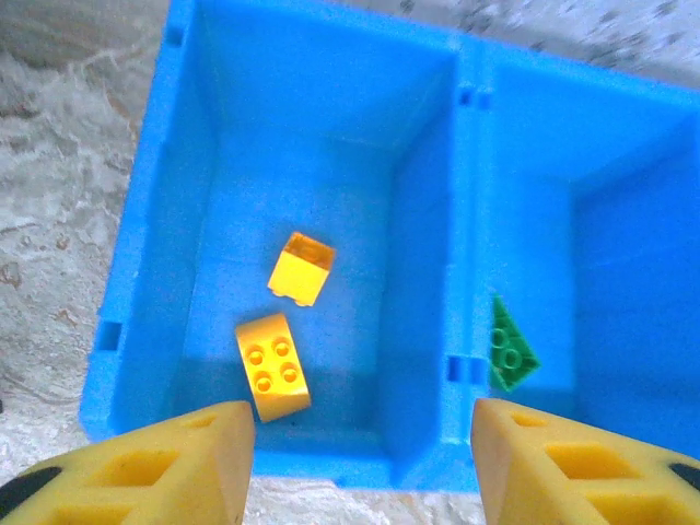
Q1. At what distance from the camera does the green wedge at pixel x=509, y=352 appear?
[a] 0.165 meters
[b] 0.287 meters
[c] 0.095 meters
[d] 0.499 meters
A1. [b]

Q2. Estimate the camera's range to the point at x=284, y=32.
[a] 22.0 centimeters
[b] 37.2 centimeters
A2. [a]

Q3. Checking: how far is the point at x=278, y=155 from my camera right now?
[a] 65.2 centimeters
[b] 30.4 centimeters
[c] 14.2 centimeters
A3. [b]

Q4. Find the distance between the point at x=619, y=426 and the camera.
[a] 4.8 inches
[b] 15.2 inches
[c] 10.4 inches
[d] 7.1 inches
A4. [c]

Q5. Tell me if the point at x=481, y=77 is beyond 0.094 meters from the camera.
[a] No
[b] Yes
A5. [b]

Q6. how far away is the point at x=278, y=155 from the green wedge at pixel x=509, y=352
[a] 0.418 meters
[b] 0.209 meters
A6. [b]

